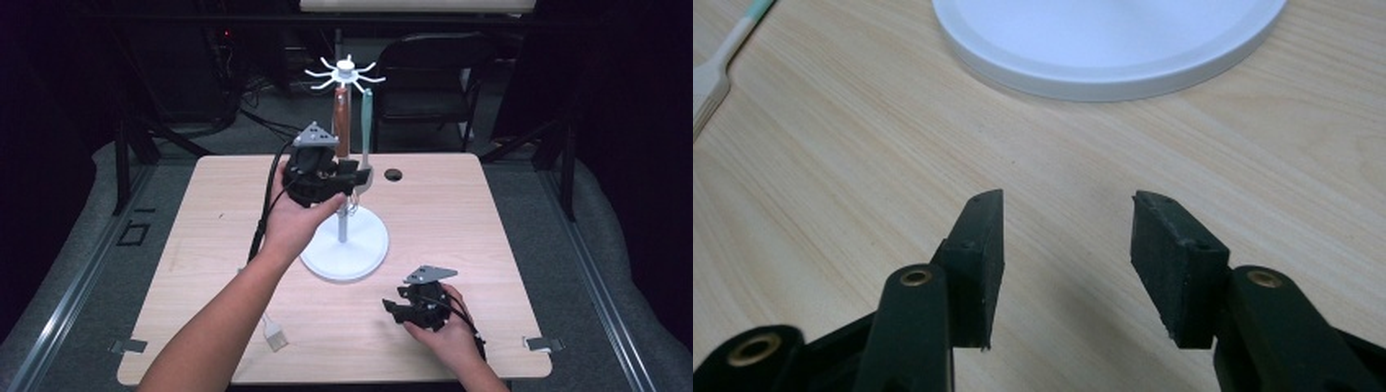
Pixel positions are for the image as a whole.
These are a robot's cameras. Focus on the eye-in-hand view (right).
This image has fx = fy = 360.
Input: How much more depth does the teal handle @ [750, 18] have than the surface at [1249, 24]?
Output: Approximately 6.2 cm.
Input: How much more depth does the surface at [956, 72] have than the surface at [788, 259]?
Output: Approximately 4.2 cm.
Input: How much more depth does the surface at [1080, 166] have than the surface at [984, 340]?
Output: Approximately 8.4 cm.
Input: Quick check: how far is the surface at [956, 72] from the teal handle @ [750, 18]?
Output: Approximately 15.8 cm.
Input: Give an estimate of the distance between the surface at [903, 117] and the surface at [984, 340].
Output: Approximately 14.3 cm.
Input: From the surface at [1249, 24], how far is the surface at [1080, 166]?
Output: Approximately 11.0 cm.
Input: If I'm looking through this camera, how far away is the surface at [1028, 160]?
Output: Approximately 16.3 cm.
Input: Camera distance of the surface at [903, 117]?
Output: Approximately 18.4 cm.
